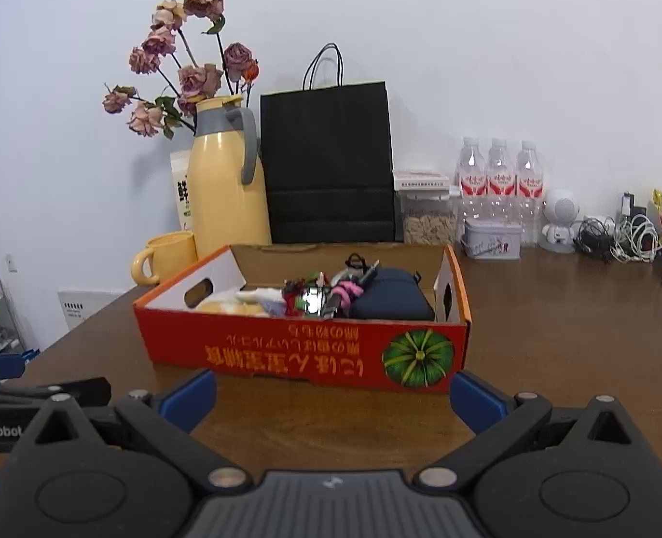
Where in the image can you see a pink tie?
(351, 289)

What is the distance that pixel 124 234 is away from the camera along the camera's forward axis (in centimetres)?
95.1

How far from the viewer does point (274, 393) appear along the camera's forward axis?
0.309m

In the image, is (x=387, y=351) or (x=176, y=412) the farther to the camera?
(x=387, y=351)

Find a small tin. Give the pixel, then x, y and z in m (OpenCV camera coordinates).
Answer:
(493, 239), at (0.299, -0.058, 0.615)

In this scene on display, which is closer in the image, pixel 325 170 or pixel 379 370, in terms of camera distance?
pixel 379 370

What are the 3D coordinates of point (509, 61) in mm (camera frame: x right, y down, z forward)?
(380, -454, 608)

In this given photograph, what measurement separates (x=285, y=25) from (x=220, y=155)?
395mm

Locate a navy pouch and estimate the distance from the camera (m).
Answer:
(392, 299), 0.308 m

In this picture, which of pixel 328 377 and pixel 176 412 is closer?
pixel 176 412

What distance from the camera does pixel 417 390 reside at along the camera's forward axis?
29.4 cm

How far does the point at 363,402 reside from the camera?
0.952 ft

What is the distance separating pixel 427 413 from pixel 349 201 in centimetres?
47.6

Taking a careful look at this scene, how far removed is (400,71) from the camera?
26.46 inches

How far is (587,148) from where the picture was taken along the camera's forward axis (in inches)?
24.62

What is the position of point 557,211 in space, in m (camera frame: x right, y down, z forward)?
(0.469, -0.126, 0.633)

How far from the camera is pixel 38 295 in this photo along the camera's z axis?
1.155 m

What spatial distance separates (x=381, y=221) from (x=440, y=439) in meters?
0.482

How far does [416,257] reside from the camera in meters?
0.487

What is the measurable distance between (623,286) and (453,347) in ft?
1.466
